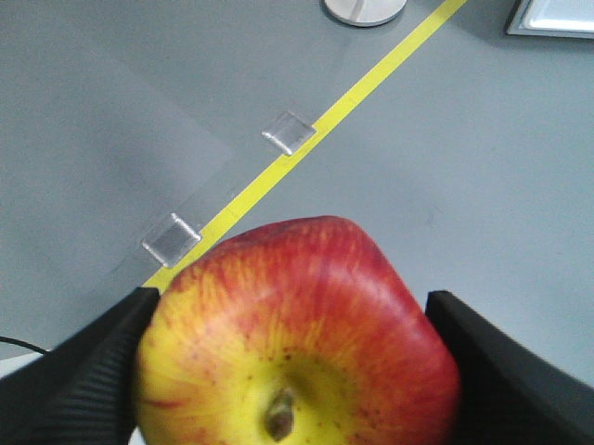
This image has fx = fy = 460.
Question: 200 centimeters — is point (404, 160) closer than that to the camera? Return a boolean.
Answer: true

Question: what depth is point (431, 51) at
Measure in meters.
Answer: About 1.449 meters.

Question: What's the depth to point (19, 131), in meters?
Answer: 1.375 meters from the camera.

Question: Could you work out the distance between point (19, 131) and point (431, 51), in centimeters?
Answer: Close to 127.7 centimeters.

